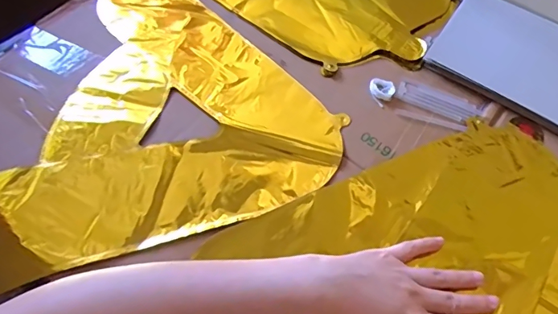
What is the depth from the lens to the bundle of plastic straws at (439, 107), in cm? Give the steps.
Edge pixels: (400, 82), (480, 117)
Actual span across the view ≈ 9.8 cm
Apparent span = sqrt((480 - 400)^2 + (117 - 82)^2) = 87 px
Focal length ≈ 460 px
Depth = focal length * actual span / apparent span = 460 * 9.8 / 87 = 51.8 cm
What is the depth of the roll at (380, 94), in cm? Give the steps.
Edge pixels: (382, 79), (382, 106)
Actual span across the view ≈ 3.1 cm
Apparent span = 106 - 79 = 27 px
Depth = focal length * actual span / apparent span = 460 * 3.1 / 27 = 52.8 cm
